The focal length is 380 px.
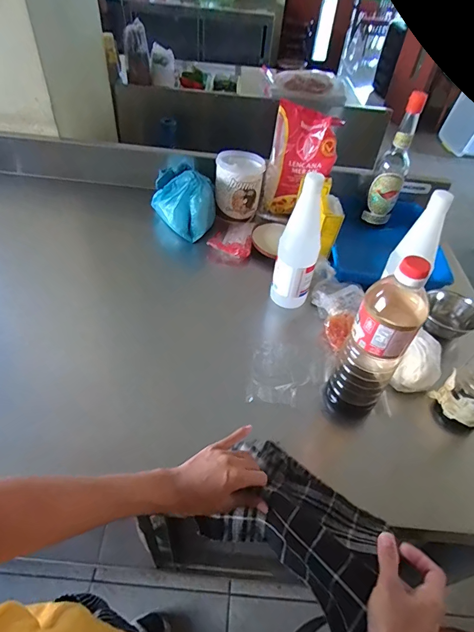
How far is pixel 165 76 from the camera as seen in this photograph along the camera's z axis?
1216 millimetres

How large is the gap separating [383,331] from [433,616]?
0.908 ft

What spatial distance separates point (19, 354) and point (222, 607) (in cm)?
90.7

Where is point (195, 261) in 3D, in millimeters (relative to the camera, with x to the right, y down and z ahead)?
(-94, -123, 865)

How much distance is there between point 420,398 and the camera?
2.033 feet

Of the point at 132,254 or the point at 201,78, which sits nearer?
the point at 132,254

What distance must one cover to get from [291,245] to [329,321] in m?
0.152

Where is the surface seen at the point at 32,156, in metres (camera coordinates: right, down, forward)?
(-0.595, -0.464, 1.104)

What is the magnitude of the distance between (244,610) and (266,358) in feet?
2.804

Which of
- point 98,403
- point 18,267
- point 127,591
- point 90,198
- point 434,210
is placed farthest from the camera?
point 127,591

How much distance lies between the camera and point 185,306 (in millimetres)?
848

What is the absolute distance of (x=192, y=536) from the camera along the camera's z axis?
994 mm

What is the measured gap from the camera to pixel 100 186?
0.936 meters

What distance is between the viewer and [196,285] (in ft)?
2.807

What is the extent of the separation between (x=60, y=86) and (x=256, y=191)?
1.792ft

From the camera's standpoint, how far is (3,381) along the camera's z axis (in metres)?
0.631

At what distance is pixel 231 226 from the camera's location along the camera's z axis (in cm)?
88.1

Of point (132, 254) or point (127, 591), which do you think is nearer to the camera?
point (132, 254)

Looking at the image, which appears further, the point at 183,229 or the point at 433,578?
the point at 183,229

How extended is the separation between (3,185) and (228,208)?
0.580 meters

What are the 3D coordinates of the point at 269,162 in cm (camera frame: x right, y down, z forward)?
(7.6, -36.6, 90.3)

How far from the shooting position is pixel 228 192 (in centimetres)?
85.3

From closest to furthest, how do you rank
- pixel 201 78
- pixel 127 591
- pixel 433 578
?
pixel 433 578
pixel 127 591
pixel 201 78
